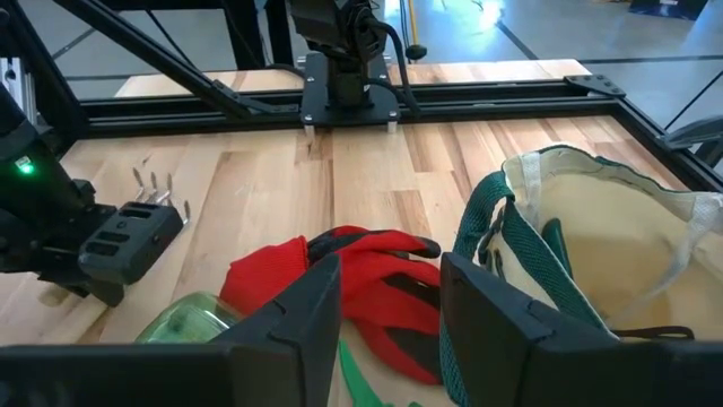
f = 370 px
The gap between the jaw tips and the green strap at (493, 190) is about 0.099 meters.
